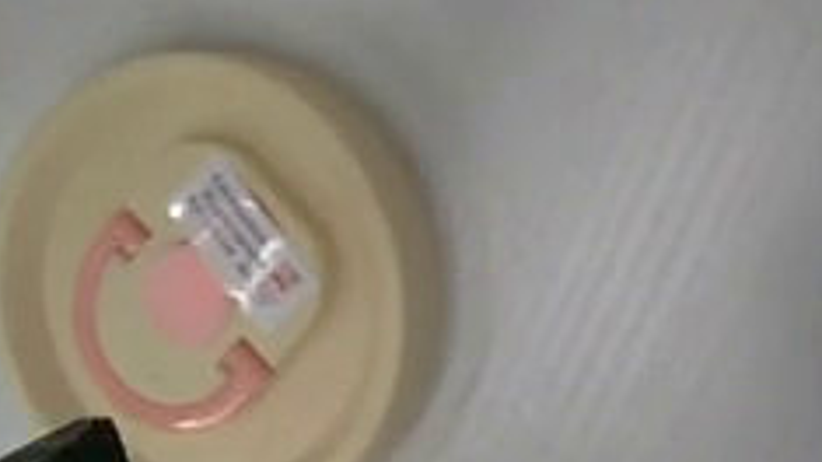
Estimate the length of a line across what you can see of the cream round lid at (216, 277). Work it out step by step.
True size: about 11.6 cm
Endpoints: (38, 129), (404, 433)
Size in the image = sqrt((404 - 38)^2 + (433 - 129)^2) = 476 px
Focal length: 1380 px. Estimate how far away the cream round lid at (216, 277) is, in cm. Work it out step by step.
Distance = focal length * true size / size in the image = 1380 * 11.6 / 476 = 33.6 cm
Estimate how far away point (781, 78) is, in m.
0.290
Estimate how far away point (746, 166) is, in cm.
29.4
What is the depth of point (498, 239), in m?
0.314
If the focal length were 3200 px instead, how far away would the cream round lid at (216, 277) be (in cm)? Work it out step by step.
Distance = focal length * true size / size in the image = 3200 * 11.6 / 476 = 78.0 cm
